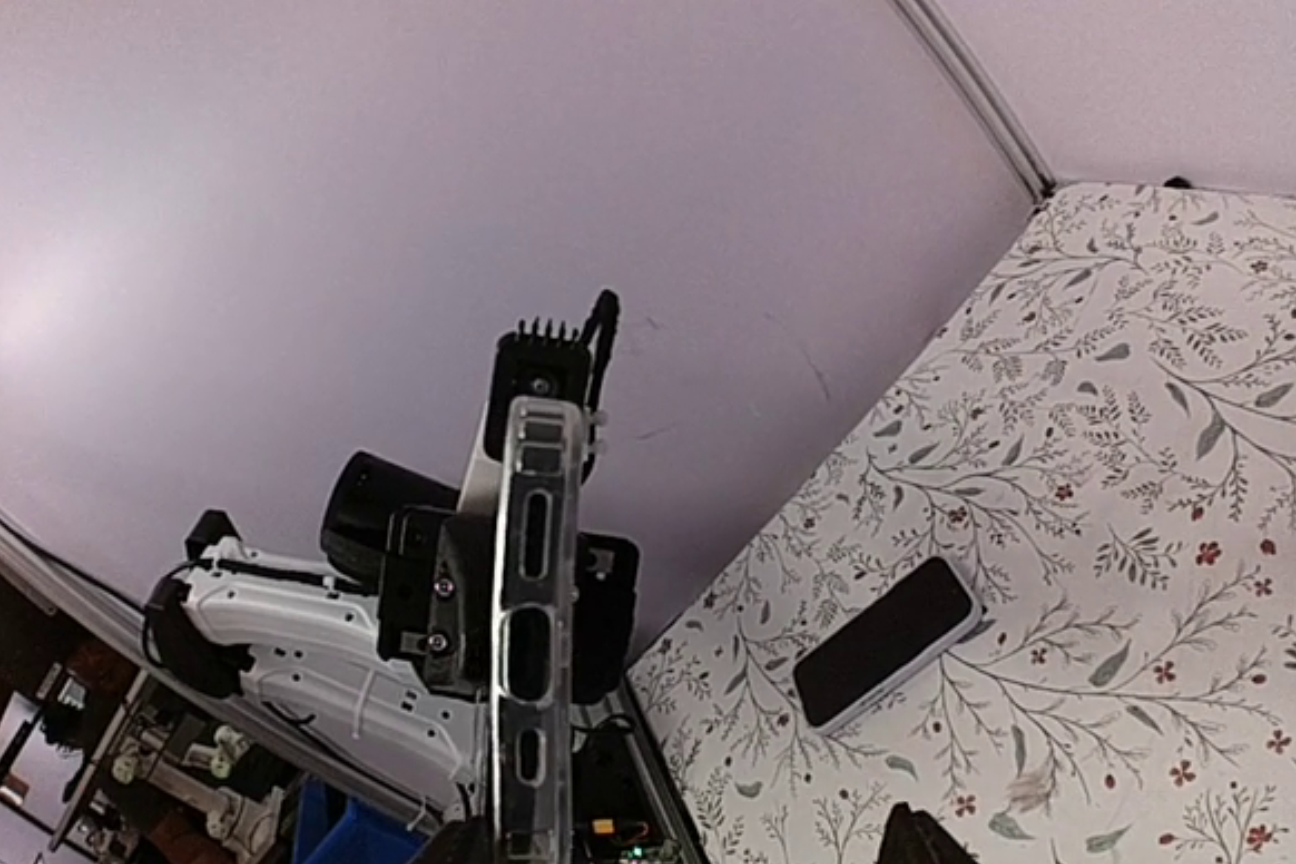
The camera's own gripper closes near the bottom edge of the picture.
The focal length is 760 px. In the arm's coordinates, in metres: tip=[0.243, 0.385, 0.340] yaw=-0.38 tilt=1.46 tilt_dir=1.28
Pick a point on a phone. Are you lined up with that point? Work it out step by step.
Phone: pixel (931, 606)
Spot straight below the gripper: below the image
Gap right in the image ≈ -0.046 m
Gap up in the image ≈ 0.318 m
Image right, in the arm's axes = (cos(yaw), sin(yaw)) = (cos(-0.38), sin(-0.38)) = (0.929, -0.371)
Image up, in the arm's axes = (-sin(yaw), cos(yaw)) = (0.371, 0.929)
Move = gap right × image right + gap up × image up = -0.046 × (0.929, -0.371) + 0.318 × (0.371, 0.929) = (0.075, 0.312) m
Goal = tip + move = (0.243, 0.385) + (0.075, 0.312) = (0.318, 0.697) m
Length of the move = √(0.075² + 0.312²) = 0.321 m
Lined up (within 0.02 m)? 0.321 ≥ 0.02, so no
